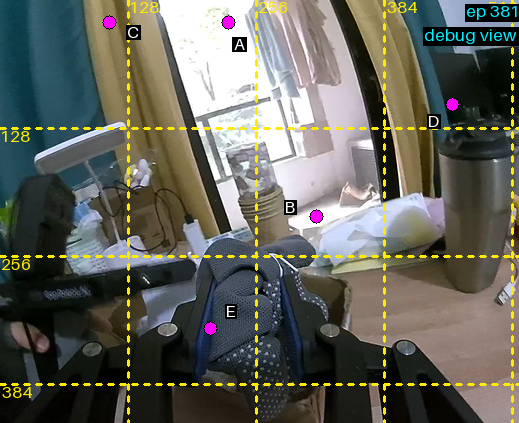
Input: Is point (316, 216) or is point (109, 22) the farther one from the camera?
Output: Point (316, 216)
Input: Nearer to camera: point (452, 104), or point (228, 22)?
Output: Point (452, 104)
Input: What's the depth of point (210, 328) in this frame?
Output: Around 9.0 cm
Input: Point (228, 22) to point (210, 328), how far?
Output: Around 208.8 cm
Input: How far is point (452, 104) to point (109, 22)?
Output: Around 155.0 cm
